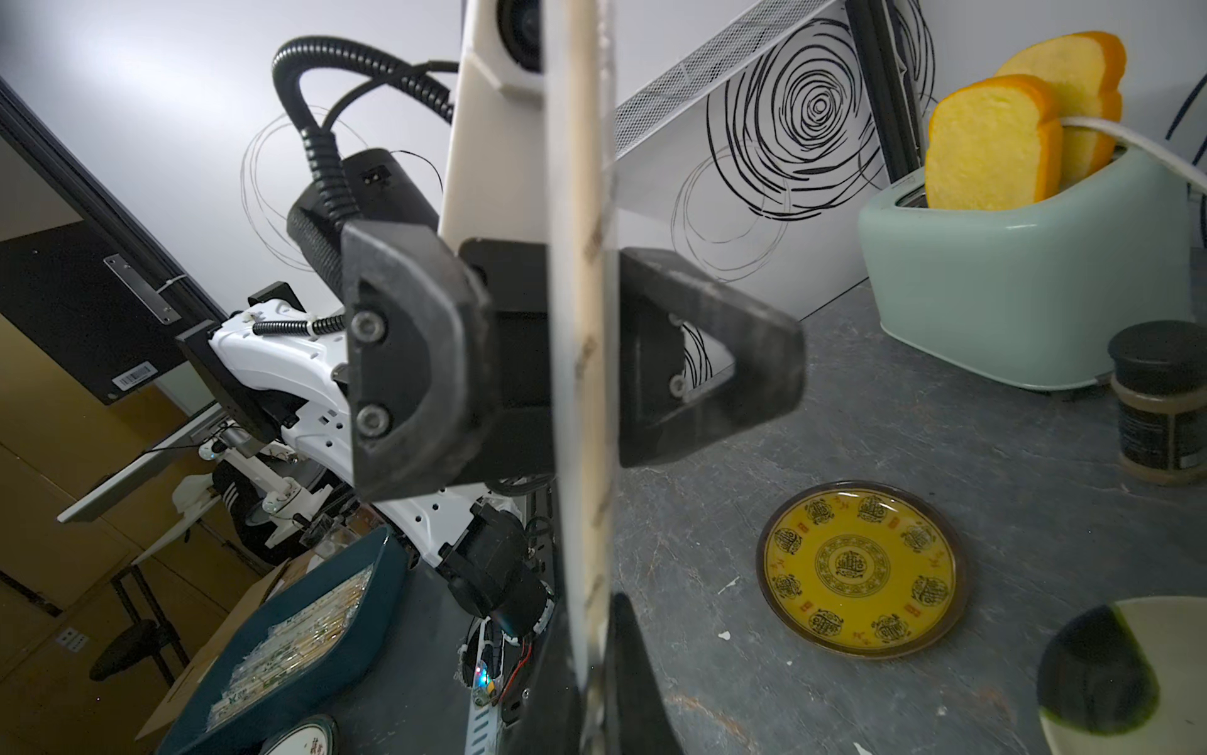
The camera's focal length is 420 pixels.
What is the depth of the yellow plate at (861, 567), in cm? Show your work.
Actual span ≈ 14.1 cm
Edges: (851, 654), (875, 483)
Span in pixels = √((875 - 851)² + (654 - 483)²) = 173 px
Depth = focal length · actual span / span in pixels = 420 · 14.1 / 173 = 34.2 cm
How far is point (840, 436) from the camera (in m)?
0.46
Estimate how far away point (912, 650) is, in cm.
28.5
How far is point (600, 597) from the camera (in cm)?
7.5
